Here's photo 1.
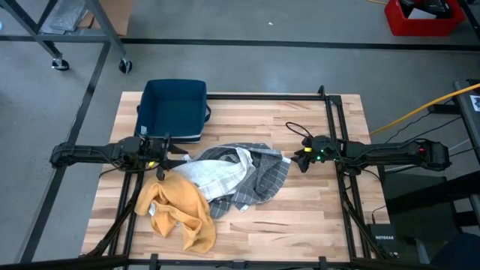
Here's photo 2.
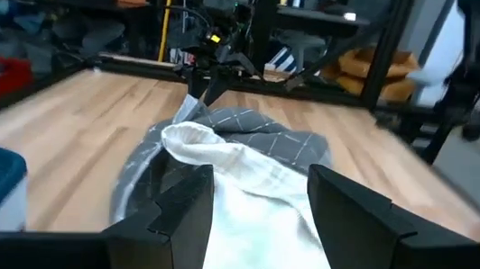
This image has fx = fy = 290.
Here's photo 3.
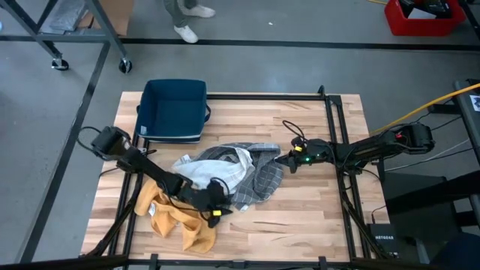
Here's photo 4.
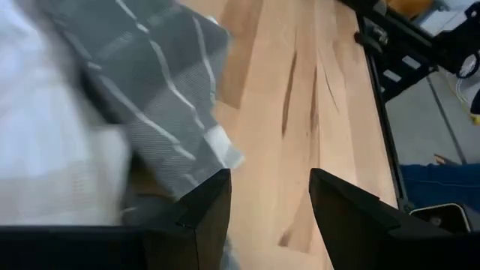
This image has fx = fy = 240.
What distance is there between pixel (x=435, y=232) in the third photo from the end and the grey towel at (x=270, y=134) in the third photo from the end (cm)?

Around 35.2 centimetres.

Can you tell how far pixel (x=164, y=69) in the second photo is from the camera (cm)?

Around 77.3 centimetres.

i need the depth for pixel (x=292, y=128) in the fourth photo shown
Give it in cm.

Around 24.8 centimetres.

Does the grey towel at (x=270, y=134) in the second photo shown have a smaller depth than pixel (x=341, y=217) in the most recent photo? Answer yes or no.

No.

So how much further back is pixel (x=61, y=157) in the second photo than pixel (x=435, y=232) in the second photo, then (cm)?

Around 31.5 centimetres.

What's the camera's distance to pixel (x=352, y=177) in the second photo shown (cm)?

Around 44.2 centimetres.

